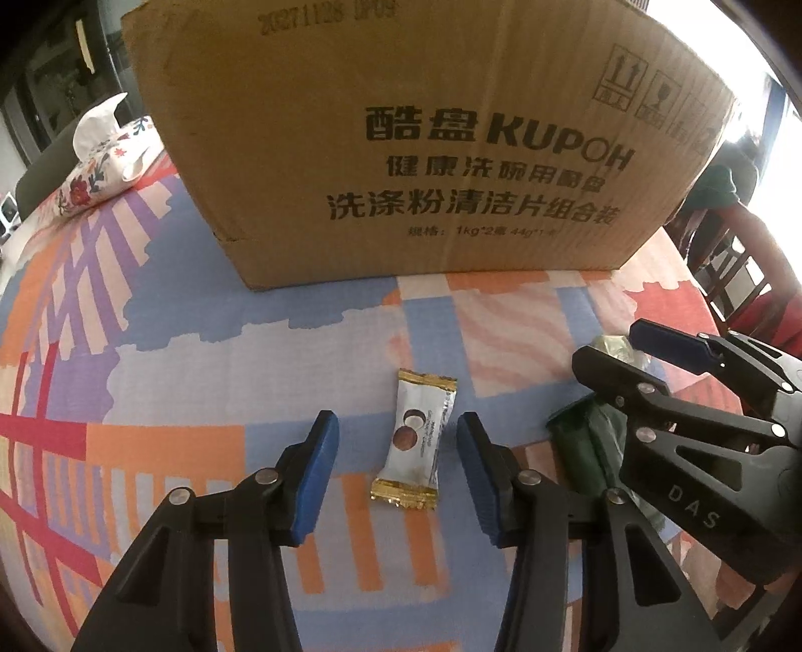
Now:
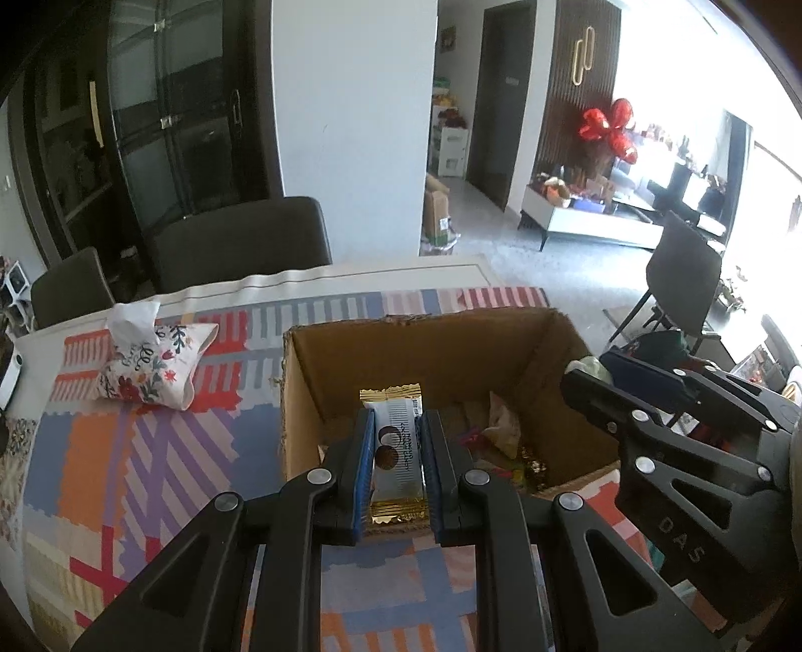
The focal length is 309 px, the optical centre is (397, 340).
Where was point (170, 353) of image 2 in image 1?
[126, 136]
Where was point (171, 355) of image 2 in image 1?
[127, 137]
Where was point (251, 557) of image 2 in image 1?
on the gripper
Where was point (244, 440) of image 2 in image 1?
[182, 192]
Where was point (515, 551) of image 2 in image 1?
on the gripper
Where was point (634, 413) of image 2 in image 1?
on the gripper
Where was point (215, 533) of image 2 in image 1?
on the gripper
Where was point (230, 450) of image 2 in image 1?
[162, 206]
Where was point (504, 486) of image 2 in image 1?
on the gripper
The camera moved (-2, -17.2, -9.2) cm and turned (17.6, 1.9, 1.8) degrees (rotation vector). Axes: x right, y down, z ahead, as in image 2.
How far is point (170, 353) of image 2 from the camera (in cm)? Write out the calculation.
Match in image 1: (126, 136)
Lens distortion: too large to triangulate
Estimated depth ≈ 31.9 cm
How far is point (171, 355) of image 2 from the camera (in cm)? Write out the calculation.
Match in image 1: (127, 137)
Lens distortion: too large to triangulate
Estimated depth ≈ 31.9 cm
